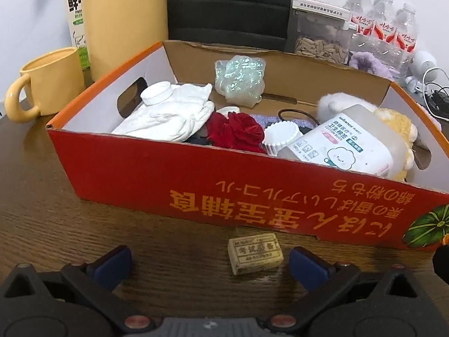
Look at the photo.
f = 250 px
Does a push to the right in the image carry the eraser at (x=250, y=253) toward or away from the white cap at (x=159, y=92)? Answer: away from
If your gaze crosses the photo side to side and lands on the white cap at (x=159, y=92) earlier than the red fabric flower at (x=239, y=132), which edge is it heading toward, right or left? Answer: right
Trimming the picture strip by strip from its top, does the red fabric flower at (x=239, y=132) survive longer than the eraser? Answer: no
